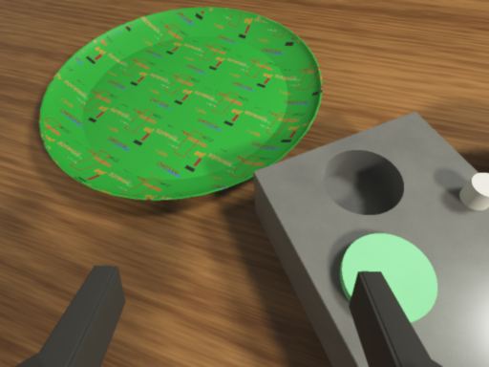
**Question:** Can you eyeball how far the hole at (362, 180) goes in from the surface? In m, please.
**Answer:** 0.025 metres

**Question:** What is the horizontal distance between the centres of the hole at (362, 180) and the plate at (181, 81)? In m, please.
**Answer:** 0.196 metres

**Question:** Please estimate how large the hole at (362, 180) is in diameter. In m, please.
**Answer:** 0.049 metres

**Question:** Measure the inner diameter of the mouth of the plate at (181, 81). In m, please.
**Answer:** 0.262 metres

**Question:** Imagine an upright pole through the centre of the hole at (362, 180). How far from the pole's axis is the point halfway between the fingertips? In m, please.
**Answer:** 0.110 metres

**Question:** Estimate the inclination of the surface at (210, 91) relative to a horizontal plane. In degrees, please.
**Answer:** 0°

